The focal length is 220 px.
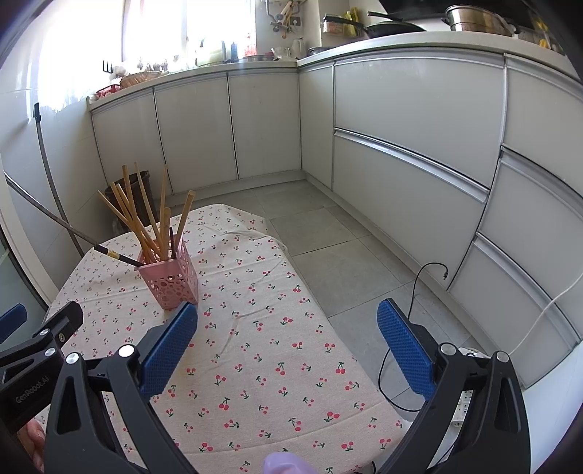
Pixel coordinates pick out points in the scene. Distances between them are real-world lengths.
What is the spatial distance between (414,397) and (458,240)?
1.366 feet

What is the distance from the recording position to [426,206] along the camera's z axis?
557 millimetres

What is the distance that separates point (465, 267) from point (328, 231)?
601 mm

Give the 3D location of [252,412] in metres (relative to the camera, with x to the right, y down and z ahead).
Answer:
(-0.041, 0.201, 0.205)

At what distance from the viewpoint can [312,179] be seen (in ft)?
4.37

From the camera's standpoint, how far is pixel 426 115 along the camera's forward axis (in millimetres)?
446

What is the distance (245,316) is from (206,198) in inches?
43.58

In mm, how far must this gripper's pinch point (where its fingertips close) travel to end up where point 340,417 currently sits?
187

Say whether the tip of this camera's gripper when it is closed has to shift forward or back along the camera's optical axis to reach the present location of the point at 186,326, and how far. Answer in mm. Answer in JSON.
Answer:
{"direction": "back", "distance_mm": 35}

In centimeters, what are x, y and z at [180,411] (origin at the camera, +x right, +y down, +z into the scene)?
(-13.4, 21.3, 19.7)

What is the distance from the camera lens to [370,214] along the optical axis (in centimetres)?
84.5

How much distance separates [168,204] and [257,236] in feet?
3.21

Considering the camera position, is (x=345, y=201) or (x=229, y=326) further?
(x=345, y=201)

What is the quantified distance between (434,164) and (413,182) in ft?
0.33

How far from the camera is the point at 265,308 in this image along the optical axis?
13.28 inches

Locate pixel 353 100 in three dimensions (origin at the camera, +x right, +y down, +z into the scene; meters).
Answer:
(0.252, -0.536, 0.710)

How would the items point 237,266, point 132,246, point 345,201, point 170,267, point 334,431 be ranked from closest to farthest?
point 334,431 < point 170,267 < point 237,266 < point 132,246 < point 345,201

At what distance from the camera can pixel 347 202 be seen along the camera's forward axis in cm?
99.6

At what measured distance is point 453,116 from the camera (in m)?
0.37

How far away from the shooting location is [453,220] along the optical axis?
47.0 cm

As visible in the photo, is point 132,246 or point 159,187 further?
point 159,187

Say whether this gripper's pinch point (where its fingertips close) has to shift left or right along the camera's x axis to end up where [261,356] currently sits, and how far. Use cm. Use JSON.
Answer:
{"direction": "left", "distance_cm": 3.5}

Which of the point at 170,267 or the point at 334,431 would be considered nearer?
the point at 334,431

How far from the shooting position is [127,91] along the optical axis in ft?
2.42

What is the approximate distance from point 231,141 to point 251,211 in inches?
16.60

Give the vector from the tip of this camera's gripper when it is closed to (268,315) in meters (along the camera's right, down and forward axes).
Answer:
(-0.030, 0.076, 0.197)

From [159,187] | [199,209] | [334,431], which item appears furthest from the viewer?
[159,187]
